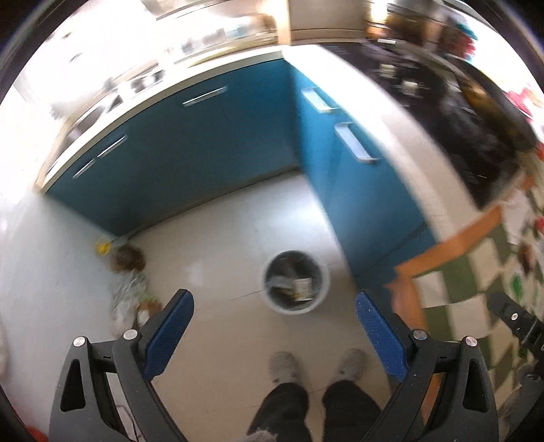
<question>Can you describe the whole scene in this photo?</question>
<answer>The photo looks down into a kitchen with blue cabinets, pale countertops and a light, shiny floor. A small round bin stands on the floor, with some bags or clutter off to the left. The black gripper fingers show along the bottom, along with the legs and shoes of someone standing there.</answer>
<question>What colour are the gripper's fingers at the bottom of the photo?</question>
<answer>Black</answer>
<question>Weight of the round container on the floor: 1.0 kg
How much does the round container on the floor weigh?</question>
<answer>The round container on the floor weighs 1.0 kg.</answer>
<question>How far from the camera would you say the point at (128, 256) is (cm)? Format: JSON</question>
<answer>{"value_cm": 99.4}</answer>
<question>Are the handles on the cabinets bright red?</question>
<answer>No, the cabinet handles are silvery and pale, not red.</answer>
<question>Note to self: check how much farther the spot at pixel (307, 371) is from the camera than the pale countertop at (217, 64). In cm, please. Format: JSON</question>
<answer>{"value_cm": 30.3}</answer>
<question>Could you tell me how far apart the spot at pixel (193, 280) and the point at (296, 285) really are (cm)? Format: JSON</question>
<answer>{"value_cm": 57.8}</answer>
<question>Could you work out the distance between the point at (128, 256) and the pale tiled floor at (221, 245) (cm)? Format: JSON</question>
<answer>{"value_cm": 58.0}</answer>
